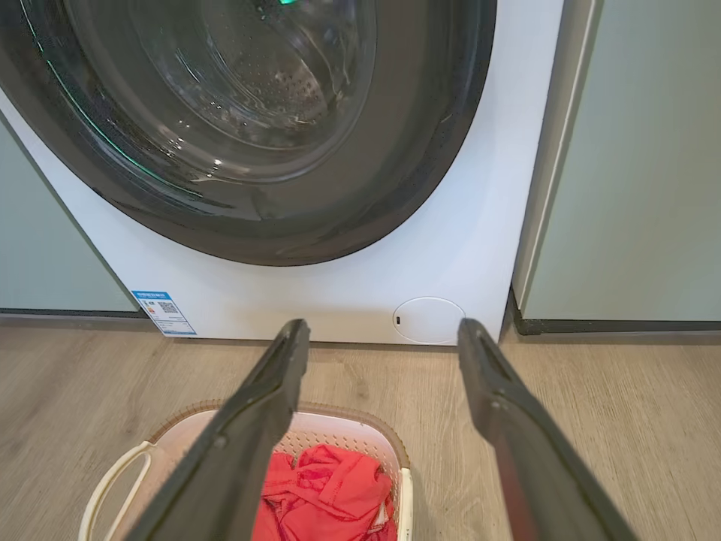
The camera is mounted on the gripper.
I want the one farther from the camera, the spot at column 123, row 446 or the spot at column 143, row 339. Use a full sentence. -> Ranking the spot at column 123, row 446 and the spot at column 143, row 339 by depth, the farther comes out as the spot at column 143, row 339.
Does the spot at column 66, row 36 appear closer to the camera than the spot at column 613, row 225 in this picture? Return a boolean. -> true
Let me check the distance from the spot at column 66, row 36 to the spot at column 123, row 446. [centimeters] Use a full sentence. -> The estimated distance from the spot at column 123, row 446 to the spot at column 66, row 36 is 54.9 centimeters.
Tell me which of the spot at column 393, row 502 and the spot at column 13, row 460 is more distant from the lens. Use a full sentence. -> Comparing how far the spot at column 393, row 502 and the spot at column 13, row 460 are from the camera, the farther is the spot at column 13, row 460.
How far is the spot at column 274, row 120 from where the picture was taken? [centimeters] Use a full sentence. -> The distance from the camera to the spot at column 274, row 120 is 40.5 centimeters.
